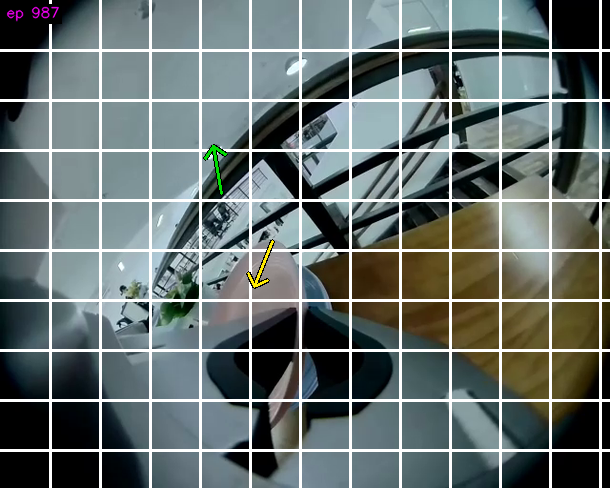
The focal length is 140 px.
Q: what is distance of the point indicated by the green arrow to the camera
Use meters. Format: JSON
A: {"result_m": 3.159}
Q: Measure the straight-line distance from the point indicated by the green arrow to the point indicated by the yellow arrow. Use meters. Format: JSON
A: {"result_m": 4.648}
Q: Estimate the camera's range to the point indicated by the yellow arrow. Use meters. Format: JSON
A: {"result_m": 0.174}
